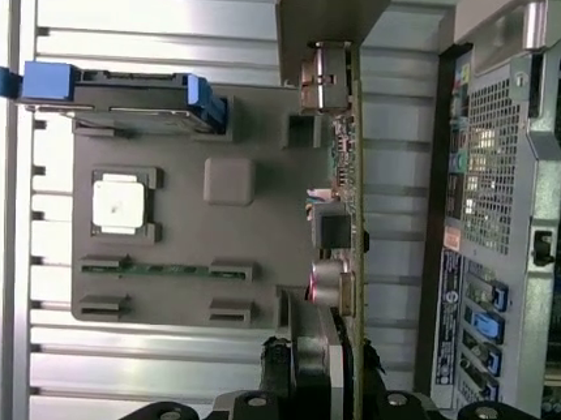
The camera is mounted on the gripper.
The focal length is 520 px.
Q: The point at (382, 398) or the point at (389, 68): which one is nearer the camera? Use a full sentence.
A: In the comparison between the point at (382, 398) and the point at (389, 68), the closer to the camera is the point at (382, 398).
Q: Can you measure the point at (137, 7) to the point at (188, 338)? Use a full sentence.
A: Measured point to point, the point at (137, 7) and the point at (188, 338) are 29.3 cm apart.
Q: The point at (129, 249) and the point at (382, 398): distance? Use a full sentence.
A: The actual distance between the point at (129, 249) and the point at (382, 398) is close to 37.2 cm.
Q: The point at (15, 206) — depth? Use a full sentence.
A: Judging by eye, the point at (15, 206) is 45.7 cm from the camera.
